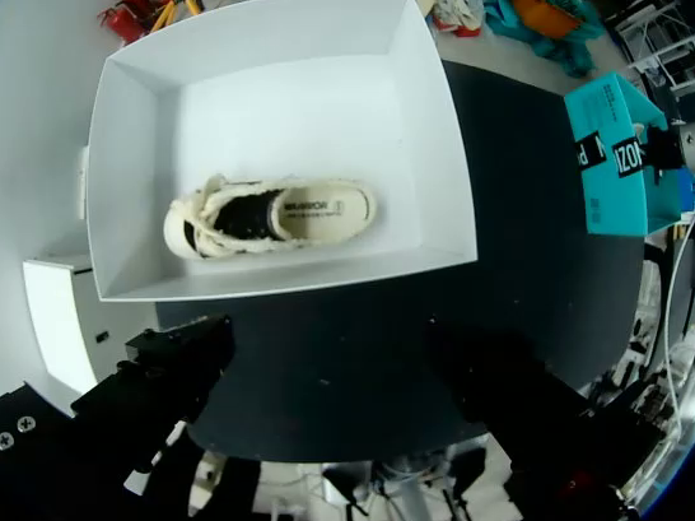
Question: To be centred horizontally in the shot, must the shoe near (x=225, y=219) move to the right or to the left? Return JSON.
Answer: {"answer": "right"}

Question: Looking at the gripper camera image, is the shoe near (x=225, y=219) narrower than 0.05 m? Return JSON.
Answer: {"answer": false}

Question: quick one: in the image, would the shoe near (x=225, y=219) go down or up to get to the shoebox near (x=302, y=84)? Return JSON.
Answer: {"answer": "up"}

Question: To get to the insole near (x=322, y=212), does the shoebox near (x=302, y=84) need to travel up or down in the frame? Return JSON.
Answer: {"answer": "down"}

